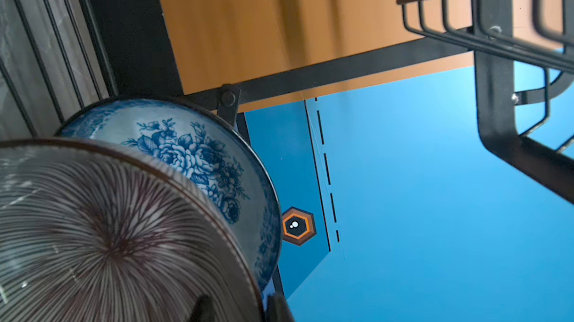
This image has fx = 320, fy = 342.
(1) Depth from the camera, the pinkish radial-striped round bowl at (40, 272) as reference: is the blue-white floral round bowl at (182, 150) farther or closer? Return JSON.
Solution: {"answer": "farther"}
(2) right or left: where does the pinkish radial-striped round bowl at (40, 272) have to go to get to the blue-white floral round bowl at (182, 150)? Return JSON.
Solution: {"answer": "right"}
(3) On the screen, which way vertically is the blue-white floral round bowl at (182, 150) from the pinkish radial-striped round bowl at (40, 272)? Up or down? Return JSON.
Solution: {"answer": "up"}
